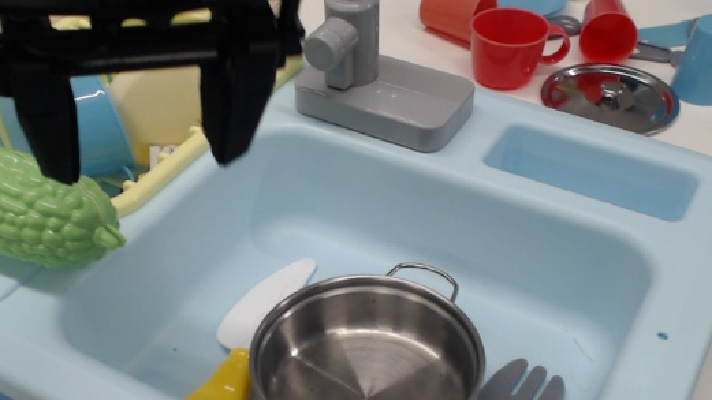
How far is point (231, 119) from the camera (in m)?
0.273
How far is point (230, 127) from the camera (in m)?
0.276
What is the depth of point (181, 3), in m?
0.233
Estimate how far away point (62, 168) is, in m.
0.263
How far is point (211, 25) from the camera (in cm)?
25.8
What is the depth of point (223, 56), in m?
0.261
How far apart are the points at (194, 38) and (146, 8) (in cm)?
2.6
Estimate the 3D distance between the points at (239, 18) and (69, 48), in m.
0.052
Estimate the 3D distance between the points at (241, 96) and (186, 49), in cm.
2.2
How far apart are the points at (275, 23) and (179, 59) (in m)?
0.032
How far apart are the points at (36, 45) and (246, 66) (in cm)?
6.1
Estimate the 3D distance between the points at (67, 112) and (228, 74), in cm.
5.2
